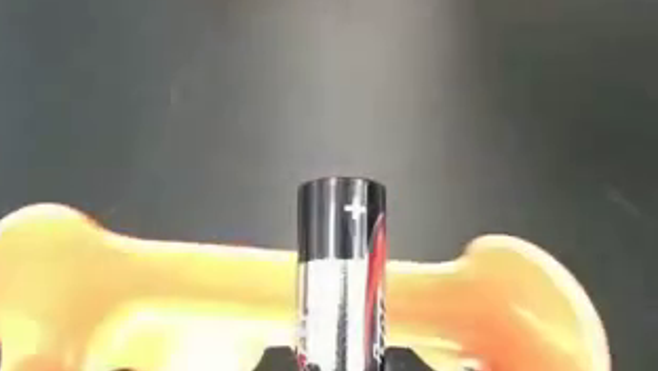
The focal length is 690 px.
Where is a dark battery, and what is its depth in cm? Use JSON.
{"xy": [340, 334], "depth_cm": 10.1}
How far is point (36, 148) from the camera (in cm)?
27.4
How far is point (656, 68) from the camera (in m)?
0.215
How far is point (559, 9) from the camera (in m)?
0.232
